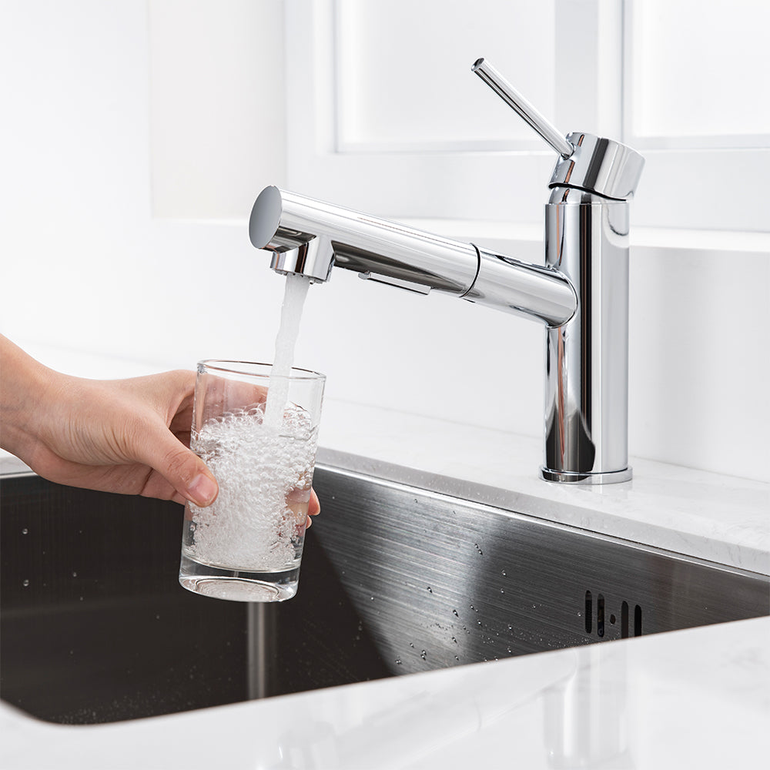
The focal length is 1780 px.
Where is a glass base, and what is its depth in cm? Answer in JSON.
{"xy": [238, 582], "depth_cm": 90.5}
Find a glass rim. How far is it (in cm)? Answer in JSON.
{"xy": [245, 372], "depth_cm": 91.2}
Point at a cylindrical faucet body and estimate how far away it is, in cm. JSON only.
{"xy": [587, 341], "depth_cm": 106.7}
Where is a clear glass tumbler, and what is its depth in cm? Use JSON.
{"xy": [251, 479], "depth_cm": 88.8}
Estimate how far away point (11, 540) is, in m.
1.232
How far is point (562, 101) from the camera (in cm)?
135.0
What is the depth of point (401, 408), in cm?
134.2
